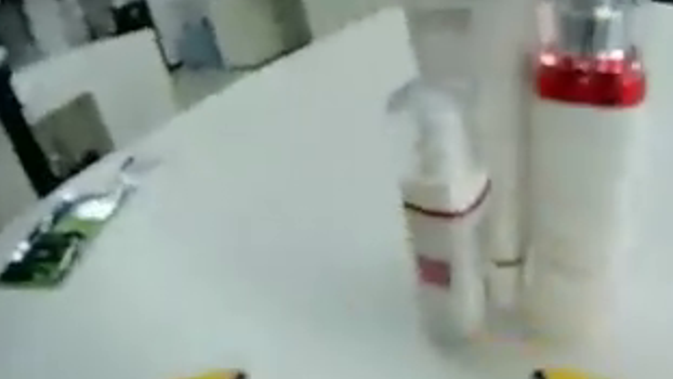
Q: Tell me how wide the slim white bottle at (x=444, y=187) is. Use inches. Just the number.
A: 1.1
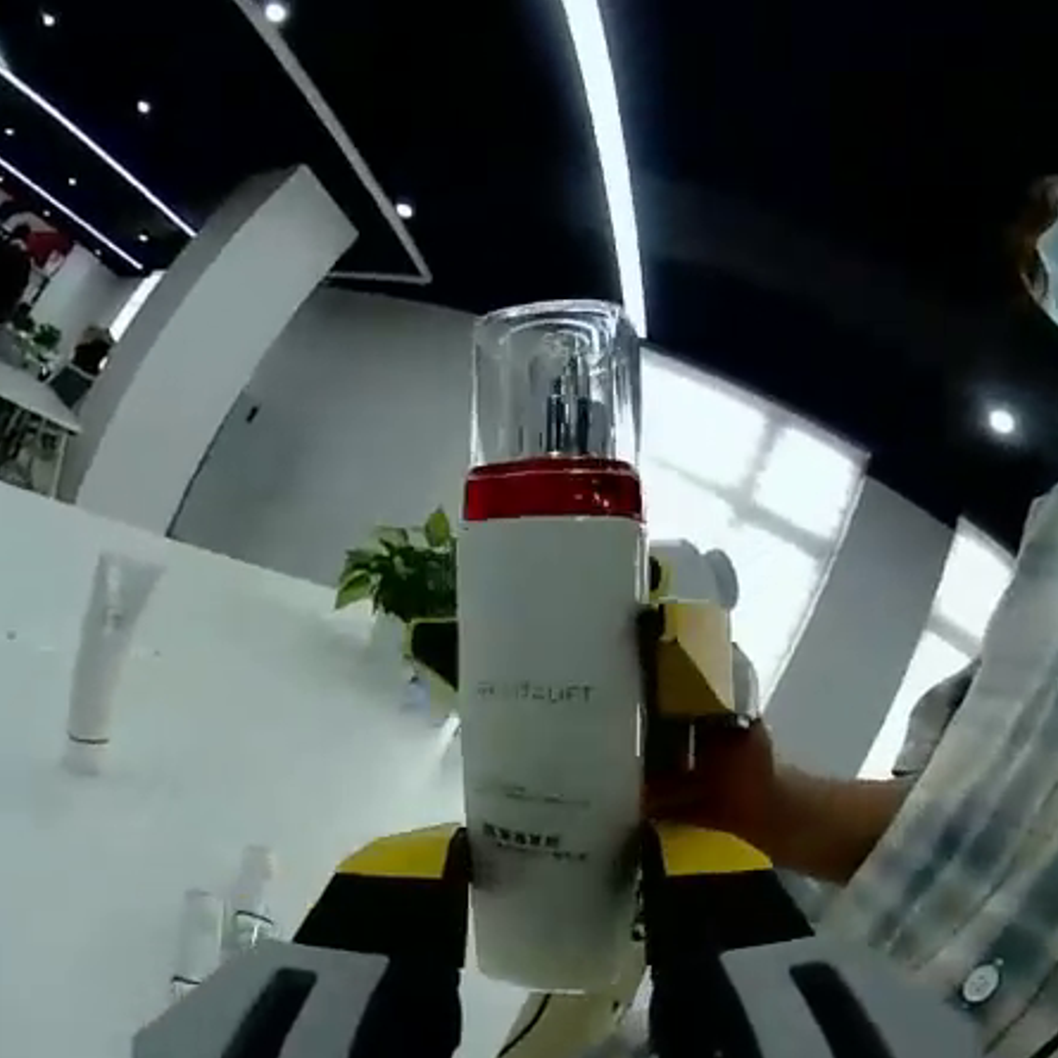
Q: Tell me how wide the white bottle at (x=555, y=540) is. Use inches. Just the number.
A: 1.4
